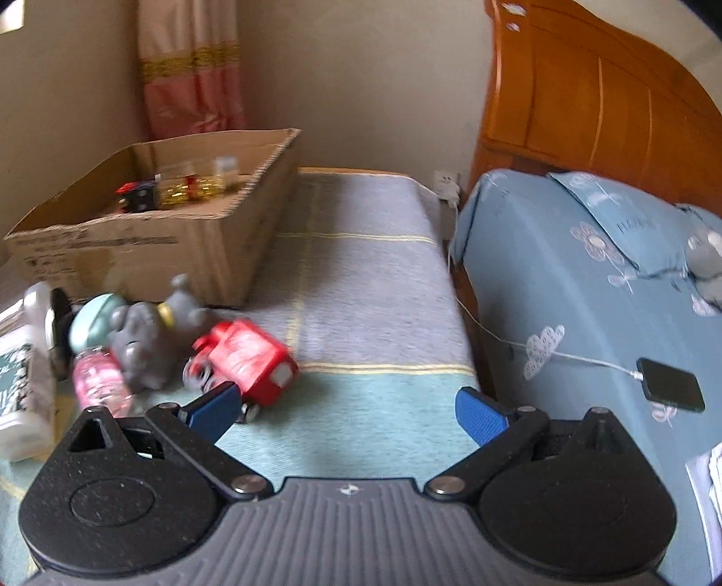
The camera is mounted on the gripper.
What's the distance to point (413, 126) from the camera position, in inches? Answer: Around 36.5 in
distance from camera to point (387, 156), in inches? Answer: Around 39.6 in
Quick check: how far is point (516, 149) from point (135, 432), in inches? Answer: Around 38.6 in
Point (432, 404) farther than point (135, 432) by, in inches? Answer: Around 4.6 in
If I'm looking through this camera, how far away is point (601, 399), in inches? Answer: Around 13.6 in
